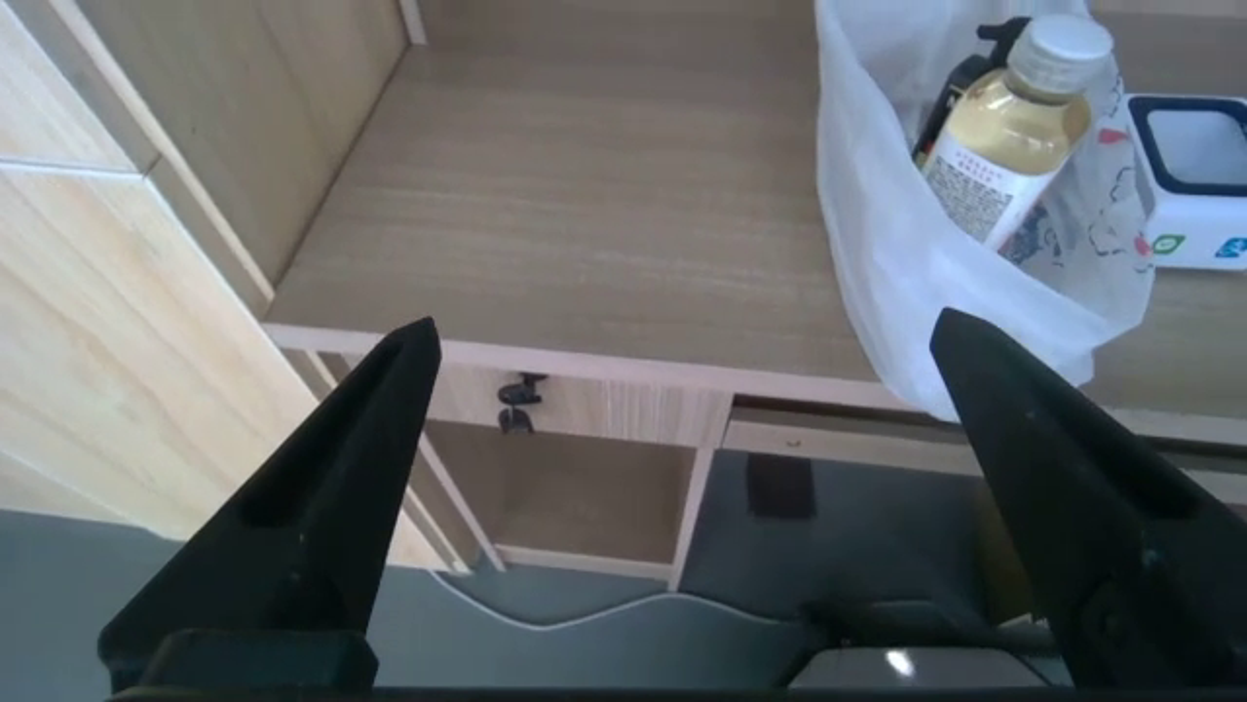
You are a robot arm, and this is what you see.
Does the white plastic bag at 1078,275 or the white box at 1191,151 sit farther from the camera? the white box
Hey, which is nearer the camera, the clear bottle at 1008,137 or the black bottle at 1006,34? the clear bottle
